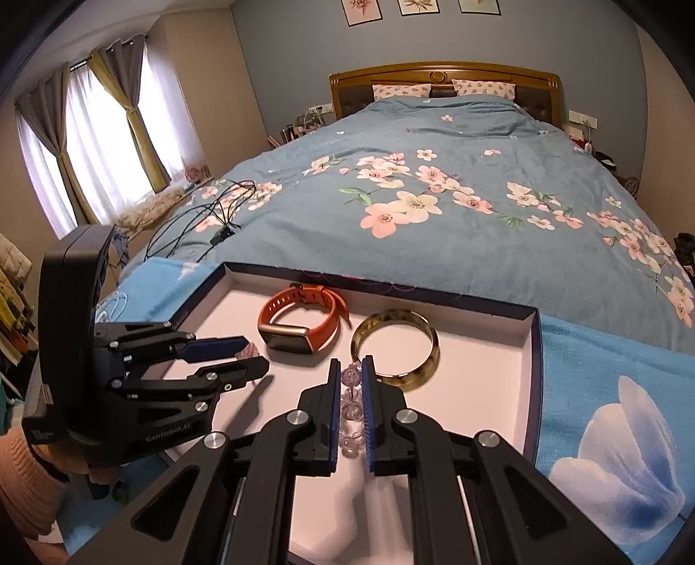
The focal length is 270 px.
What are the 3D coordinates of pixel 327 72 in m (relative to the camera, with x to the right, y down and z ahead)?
(-0.183, -1.968, 1.663)

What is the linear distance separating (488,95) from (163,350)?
193.1 cm

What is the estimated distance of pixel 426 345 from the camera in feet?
0.601

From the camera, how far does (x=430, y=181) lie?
54.7 centimetres

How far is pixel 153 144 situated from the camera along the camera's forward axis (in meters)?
1.614

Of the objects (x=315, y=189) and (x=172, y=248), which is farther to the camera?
(x=172, y=248)

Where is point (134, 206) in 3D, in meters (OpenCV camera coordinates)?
(-1.848, -0.812, 1.630)

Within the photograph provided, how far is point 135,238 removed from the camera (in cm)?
153.5

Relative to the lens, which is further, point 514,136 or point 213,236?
point 514,136

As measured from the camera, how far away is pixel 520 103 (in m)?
1.122

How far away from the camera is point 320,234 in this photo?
1.426 feet

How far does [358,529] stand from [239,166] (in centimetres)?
137.0

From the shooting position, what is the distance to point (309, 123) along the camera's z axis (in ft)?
6.781

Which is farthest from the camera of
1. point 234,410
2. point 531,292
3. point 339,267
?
point 339,267

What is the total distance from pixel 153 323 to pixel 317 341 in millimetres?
136

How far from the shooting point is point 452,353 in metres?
0.175

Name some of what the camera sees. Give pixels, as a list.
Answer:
- clear bead bracelet (352, 409)

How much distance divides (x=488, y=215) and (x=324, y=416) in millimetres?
472
